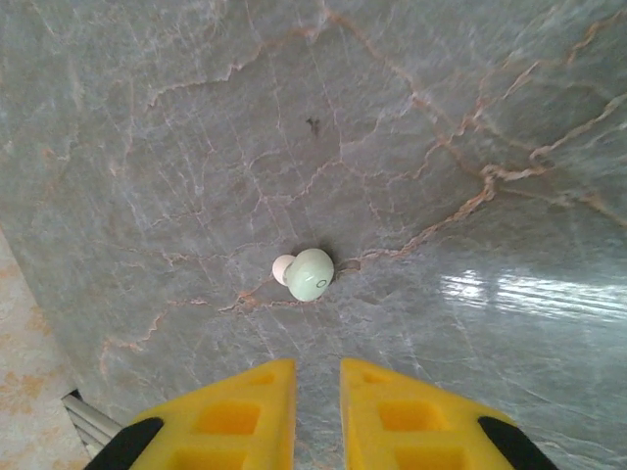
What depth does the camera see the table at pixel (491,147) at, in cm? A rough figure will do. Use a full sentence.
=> The depth of the table at pixel (491,147) is 10 cm.
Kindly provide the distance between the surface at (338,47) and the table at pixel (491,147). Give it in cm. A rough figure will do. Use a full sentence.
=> distance from the surface at (338,47) to the table at pixel (491,147) is roughly 5 cm
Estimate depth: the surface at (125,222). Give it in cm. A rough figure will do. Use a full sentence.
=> Looking through the camera, the surface at (125,222) is about 22 cm away.
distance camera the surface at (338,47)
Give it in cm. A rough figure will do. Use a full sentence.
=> Looking through the camera, the surface at (338,47) is about 11 cm away.
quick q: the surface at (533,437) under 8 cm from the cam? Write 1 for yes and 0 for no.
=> 0
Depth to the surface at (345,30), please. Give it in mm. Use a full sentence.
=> In camera coordinates, the surface at (345,30) has a depth of 110 mm.
